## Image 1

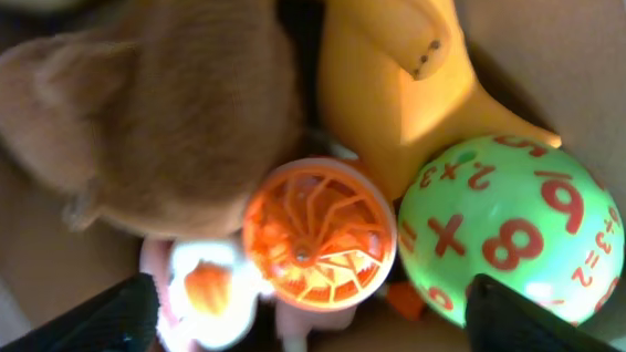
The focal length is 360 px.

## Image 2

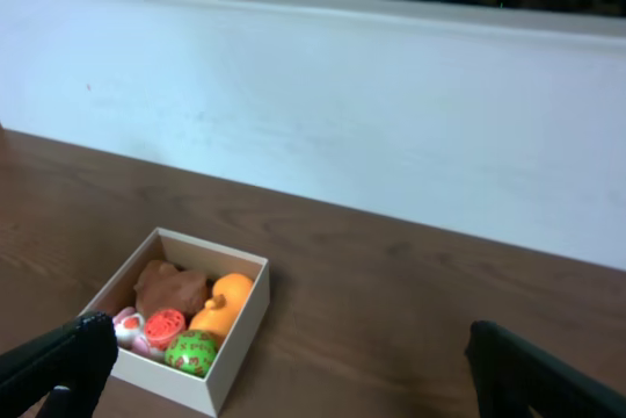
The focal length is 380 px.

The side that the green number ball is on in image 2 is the left.
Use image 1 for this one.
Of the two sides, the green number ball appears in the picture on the right.
